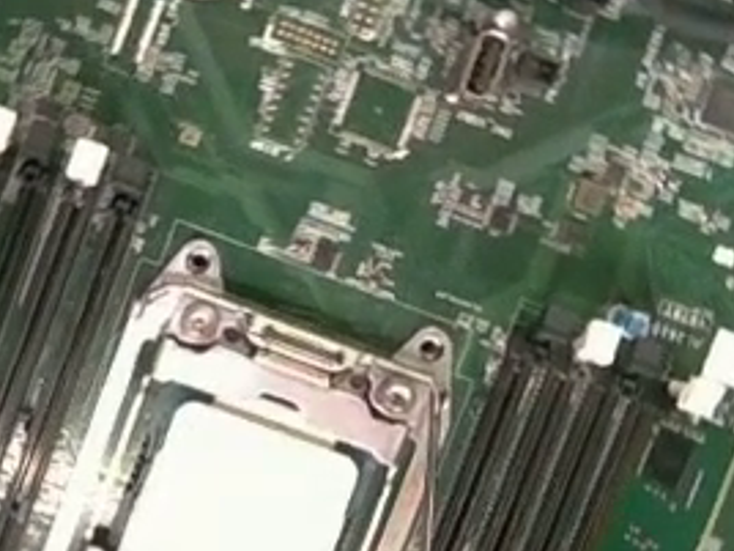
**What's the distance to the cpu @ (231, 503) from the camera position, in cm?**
23.7 centimetres

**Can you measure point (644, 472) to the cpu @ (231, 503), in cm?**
8.9 centimetres

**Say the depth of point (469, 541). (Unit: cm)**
25.1 centimetres

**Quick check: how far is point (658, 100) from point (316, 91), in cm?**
7.7 centimetres

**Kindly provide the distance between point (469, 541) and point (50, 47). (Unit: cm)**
14.5 centimetres

